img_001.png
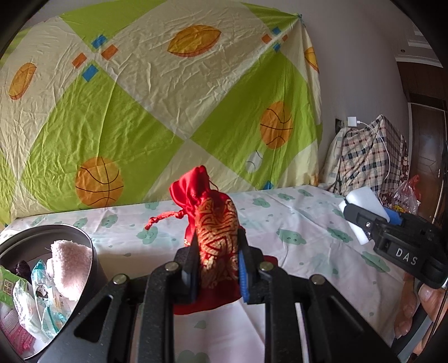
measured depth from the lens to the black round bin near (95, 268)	13.5 centimeters
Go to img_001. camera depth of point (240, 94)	42.3 centimeters
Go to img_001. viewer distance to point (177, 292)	6.6 centimeters
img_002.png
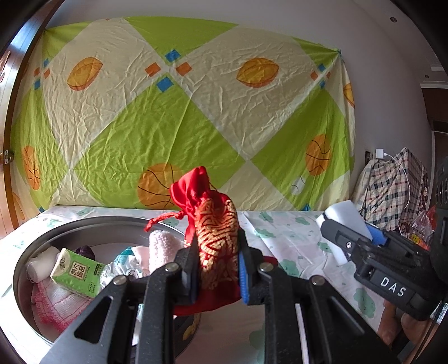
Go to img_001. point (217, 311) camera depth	15.7 centimeters
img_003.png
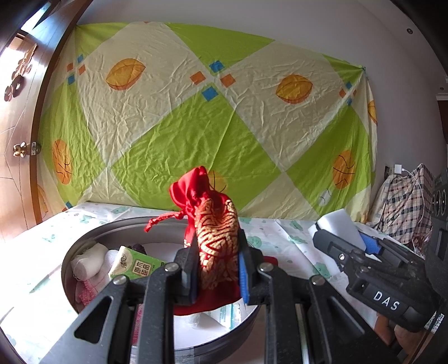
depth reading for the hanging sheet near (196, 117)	45.3 centimeters
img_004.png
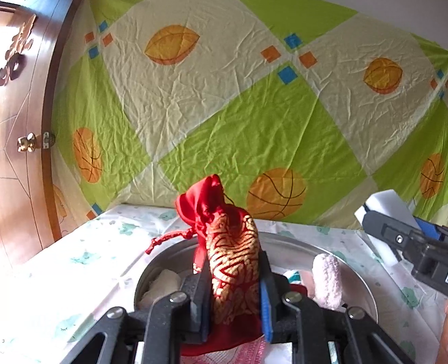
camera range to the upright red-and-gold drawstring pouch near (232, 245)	10.3 centimeters
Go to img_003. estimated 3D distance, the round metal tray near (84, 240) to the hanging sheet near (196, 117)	41.1 centimeters
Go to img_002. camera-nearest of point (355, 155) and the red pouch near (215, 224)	The red pouch near (215, 224)
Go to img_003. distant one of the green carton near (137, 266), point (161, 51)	Point (161, 51)
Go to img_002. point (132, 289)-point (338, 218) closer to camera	Point (132, 289)
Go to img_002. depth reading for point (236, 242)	10.0 centimeters
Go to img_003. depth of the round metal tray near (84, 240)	18.8 centimeters
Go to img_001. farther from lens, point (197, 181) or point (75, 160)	Point (75, 160)
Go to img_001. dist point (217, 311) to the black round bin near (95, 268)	14.3 centimeters
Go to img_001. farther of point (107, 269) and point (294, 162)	Point (294, 162)
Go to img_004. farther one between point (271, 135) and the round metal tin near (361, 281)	Point (271, 135)
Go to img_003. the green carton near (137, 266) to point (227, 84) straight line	49.8 centimeters
